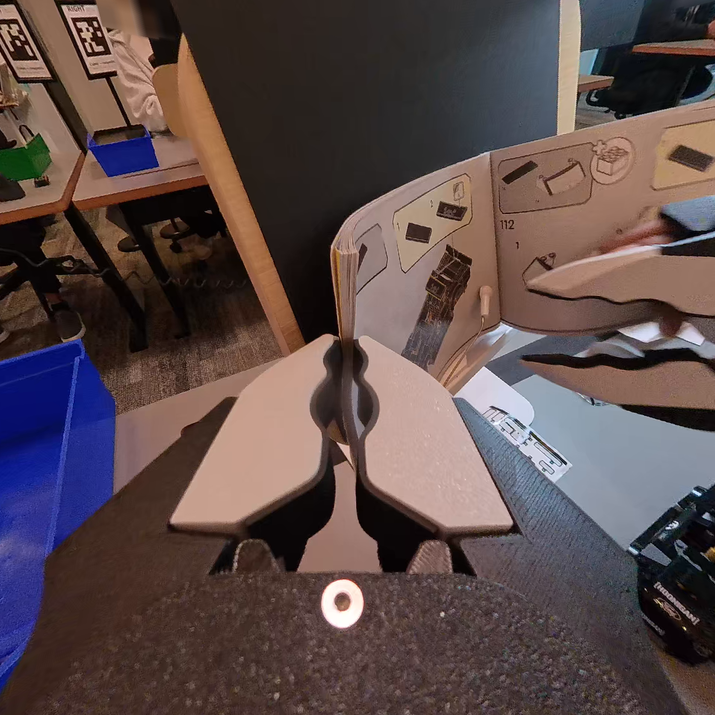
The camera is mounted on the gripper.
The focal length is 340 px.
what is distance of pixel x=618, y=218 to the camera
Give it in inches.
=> 8.3
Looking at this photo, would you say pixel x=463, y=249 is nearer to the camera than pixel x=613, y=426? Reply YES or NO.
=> YES
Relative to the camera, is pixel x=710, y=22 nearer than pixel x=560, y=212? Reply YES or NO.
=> NO
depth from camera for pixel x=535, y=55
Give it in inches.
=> 9.8
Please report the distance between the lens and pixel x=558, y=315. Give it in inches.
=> 9.6
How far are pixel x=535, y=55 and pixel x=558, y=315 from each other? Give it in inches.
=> 7.2
